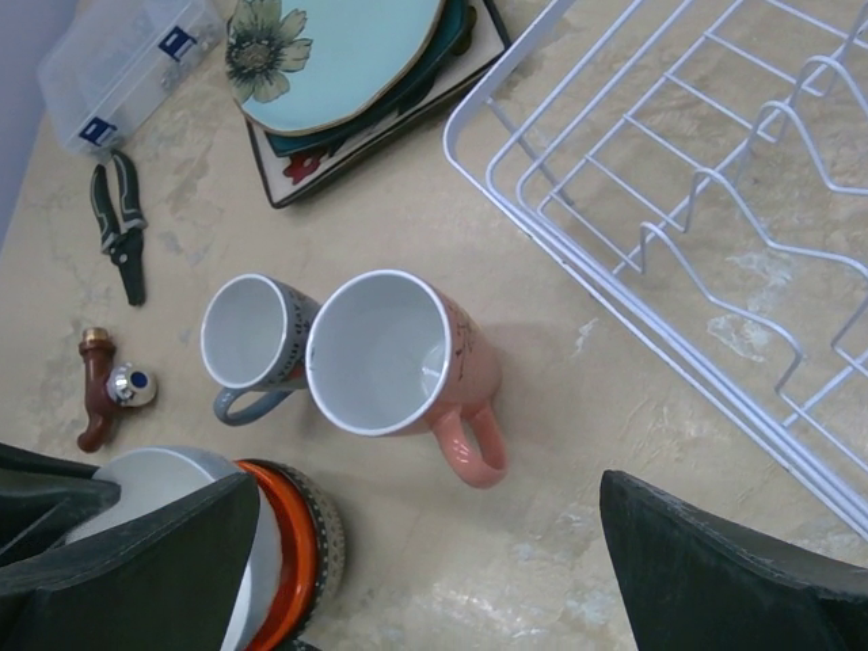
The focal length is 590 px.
If I crop the image to keep only what lies left of the gripper, will the pale blue mug seen at column 250, row 335 still be in the crop?
Answer: yes
Does a tool sliding straight from the pink mug seen at column 391, row 356 to the pale blue mug seen at column 250, row 335 move toward the image's right edge?
Answer: no
